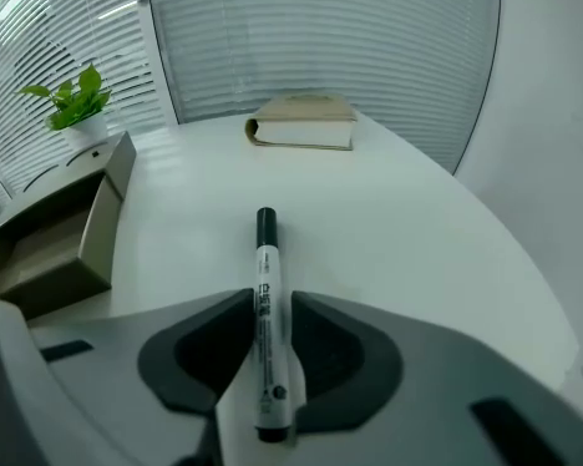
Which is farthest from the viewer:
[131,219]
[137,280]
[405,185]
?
[405,185]

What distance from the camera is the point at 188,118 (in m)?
0.39

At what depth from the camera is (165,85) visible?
0.977ft

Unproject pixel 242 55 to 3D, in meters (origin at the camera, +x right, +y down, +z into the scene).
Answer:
(-0.109, -0.397, 0.301)

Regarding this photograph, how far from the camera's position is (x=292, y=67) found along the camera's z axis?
1.121 feet

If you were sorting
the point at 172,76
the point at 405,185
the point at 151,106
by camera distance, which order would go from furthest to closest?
the point at 151,106
the point at 172,76
the point at 405,185

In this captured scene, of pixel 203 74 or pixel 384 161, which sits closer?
pixel 384 161

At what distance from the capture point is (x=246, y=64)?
1.045ft

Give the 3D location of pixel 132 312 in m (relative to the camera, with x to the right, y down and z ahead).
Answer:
(-0.110, 0.061, 0.106)

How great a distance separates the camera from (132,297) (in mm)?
109

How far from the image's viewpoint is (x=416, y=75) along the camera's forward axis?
373 millimetres

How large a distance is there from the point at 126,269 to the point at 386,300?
19.4 centimetres

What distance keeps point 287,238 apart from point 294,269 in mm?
28

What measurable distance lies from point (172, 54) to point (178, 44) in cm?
2.8

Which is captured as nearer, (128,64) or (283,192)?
(283,192)

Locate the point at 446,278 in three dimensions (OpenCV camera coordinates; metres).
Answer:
(0.114, 0.037, 0.119)

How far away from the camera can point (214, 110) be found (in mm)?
389

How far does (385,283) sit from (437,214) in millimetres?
102

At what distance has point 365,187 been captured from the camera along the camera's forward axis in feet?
0.62

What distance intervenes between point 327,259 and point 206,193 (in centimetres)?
14.1

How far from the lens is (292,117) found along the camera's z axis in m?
0.23

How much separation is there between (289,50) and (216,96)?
0.694ft

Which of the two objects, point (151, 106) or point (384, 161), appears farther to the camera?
point (151, 106)
